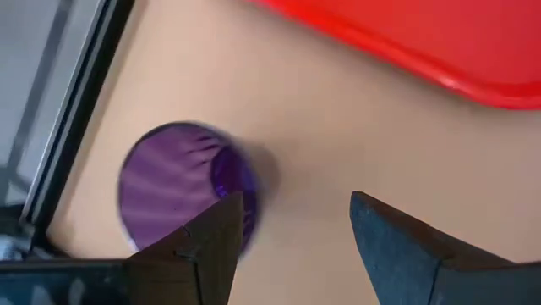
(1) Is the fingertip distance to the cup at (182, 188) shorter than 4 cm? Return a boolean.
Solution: False
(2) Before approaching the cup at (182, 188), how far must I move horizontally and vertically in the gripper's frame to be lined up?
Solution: 6.8 cm left, 2.4 cm down
